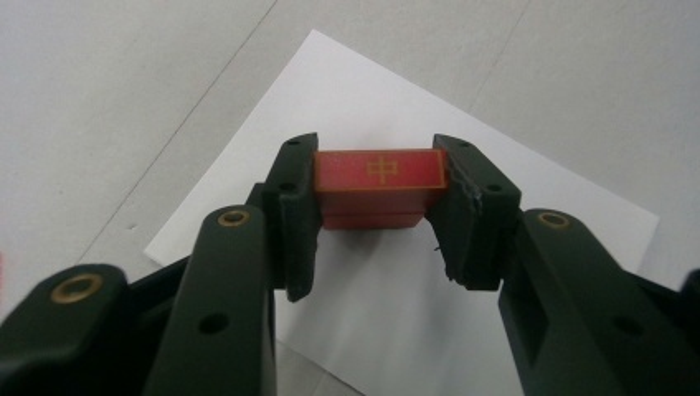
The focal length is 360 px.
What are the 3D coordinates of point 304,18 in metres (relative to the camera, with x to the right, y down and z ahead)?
(-0.019, -0.074, 0.147)

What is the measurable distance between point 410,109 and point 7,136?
0.152 m

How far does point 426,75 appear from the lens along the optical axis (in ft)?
0.469

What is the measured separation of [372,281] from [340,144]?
5.1cm

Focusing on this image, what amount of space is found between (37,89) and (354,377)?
0.160 meters

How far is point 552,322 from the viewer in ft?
0.197

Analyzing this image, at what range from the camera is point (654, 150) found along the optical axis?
139 mm

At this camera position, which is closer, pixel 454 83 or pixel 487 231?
pixel 487 231

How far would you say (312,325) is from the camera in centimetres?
11.9

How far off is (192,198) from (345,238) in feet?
0.186

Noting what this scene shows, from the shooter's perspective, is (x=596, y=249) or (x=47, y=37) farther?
(x=47, y=37)

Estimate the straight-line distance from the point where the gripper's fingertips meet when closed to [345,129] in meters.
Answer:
0.036

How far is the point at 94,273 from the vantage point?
0.060 metres

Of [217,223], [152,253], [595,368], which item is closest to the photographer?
[595,368]

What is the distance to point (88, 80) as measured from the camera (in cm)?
13.9

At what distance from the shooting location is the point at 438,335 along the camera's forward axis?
4.72 inches

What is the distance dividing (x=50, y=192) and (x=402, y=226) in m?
0.128

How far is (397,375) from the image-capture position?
0.383 ft

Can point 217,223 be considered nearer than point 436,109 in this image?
Yes

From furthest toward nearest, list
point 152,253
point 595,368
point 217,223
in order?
1. point 152,253
2. point 217,223
3. point 595,368

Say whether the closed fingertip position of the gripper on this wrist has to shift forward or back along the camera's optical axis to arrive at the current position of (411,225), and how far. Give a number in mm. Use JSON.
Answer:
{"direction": "forward", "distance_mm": 18}

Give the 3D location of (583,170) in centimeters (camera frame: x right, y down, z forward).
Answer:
(8.9, -1.0, 13.6)

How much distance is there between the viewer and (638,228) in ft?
0.429

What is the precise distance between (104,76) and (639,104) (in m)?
0.213

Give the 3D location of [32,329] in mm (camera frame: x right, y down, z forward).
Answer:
(-44, 18, 49)

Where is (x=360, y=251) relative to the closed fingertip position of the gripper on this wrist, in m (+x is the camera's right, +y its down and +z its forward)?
(-0.001, 0.023, 0.018)

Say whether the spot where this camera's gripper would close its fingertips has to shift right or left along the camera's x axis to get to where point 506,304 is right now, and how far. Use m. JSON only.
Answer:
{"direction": "right", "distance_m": 0.030}
